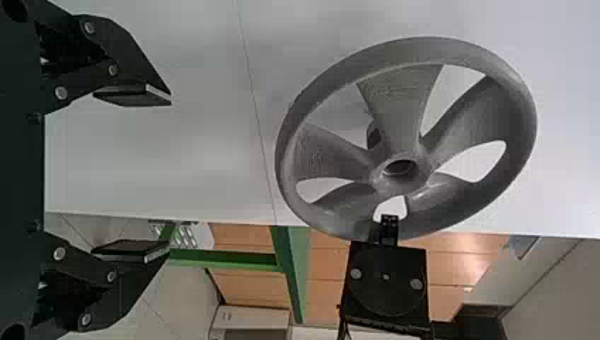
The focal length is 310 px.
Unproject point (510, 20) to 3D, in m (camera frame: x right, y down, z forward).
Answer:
(0.246, -0.177, 0.353)

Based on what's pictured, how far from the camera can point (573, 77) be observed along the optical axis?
392 mm

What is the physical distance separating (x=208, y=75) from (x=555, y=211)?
65.6cm

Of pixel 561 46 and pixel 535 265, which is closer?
pixel 561 46

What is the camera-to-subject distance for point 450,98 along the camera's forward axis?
1.404 ft

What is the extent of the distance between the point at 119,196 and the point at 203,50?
0.41m

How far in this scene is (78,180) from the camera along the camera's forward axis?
0.63 metres

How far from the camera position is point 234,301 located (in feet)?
7.54

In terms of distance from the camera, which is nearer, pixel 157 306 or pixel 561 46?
pixel 561 46

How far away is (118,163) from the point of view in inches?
22.96

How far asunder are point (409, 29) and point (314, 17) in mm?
116

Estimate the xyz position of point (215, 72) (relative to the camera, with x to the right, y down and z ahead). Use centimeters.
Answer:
(-11.9, -14.1, 43.4)

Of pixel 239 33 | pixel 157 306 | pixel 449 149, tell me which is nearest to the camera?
pixel 449 149

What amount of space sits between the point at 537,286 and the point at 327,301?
1561 mm

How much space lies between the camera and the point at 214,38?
0.40 meters

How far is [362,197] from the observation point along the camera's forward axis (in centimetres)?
42.2

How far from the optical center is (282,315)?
7.672ft

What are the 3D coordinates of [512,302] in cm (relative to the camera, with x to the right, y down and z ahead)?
(174.2, 106.1, 246.5)

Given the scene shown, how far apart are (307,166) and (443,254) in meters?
1.53

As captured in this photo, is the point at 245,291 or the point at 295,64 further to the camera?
the point at 245,291

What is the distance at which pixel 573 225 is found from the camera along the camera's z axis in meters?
0.58

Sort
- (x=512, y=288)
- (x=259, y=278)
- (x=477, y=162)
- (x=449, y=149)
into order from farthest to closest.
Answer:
(x=512, y=288) → (x=259, y=278) → (x=477, y=162) → (x=449, y=149)

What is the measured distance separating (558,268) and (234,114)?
2560 mm
